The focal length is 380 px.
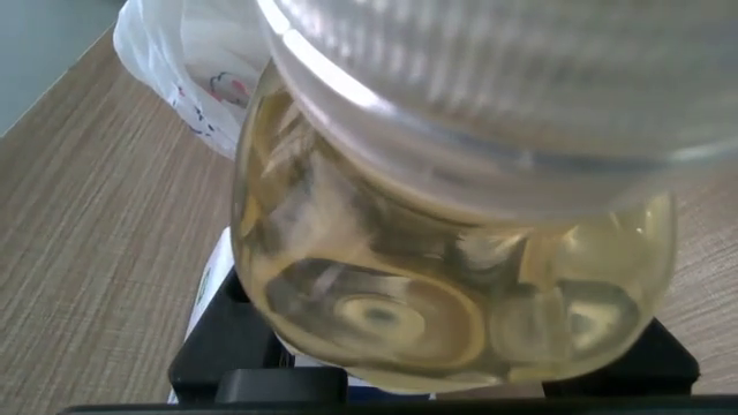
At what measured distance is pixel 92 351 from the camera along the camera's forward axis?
0.176 m

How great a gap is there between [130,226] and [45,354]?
3.08 inches

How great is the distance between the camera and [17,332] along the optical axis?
16.7 centimetres

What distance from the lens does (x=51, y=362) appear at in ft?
0.545

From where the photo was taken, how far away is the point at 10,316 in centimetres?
16.9

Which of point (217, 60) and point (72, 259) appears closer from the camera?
point (72, 259)

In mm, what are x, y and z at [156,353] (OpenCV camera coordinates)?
(-108, 75, 187)

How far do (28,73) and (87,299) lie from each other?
1.369m

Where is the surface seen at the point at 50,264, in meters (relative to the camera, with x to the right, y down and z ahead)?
(-0.165, 0.030, 0.189)

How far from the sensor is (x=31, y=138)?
0.749 ft

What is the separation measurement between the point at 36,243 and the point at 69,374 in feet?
0.239

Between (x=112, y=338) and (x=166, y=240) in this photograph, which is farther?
(x=166, y=240)

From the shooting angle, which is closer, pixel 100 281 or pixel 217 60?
pixel 100 281

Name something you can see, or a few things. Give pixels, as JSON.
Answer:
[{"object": "bottle", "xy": [449, 265]}]

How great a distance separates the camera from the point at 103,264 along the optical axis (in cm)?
20.1

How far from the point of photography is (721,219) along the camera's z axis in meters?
0.295

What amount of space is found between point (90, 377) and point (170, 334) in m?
0.037

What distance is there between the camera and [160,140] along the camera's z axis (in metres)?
0.272
